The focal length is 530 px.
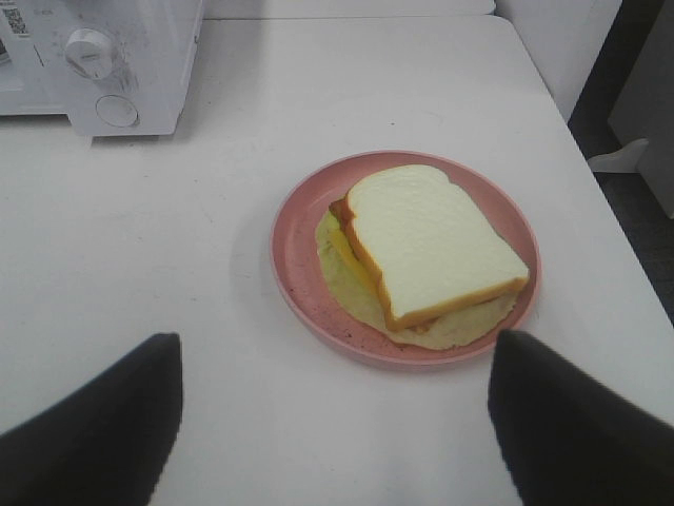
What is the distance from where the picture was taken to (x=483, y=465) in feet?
1.10

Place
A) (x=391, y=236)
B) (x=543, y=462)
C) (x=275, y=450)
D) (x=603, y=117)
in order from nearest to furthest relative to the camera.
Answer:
(x=543, y=462) < (x=275, y=450) < (x=391, y=236) < (x=603, y=117)

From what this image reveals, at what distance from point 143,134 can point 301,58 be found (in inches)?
8.57

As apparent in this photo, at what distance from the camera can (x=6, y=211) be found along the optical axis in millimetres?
467

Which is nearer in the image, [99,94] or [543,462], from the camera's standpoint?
[543,462]

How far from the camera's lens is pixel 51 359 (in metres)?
0.38

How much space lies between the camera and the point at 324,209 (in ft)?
1.50

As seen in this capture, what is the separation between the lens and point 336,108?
0.57 meters

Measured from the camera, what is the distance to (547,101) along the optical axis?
0.58 m

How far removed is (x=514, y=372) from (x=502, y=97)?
0.53 metres

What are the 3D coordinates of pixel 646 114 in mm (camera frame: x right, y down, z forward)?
(766, -295, 1318)

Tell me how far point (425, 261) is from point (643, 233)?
112.8 centimetres

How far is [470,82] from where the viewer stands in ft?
1.97

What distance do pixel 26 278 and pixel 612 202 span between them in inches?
51.69

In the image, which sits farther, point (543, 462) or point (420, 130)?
point (420, 130)

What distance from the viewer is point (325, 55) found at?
63.3 centimetres

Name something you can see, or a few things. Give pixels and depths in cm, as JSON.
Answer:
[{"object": "sandwich", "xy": [432, 242], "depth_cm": 38.5}]

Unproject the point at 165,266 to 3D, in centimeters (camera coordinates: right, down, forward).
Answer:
(-13.9, 2.6, 43.1)
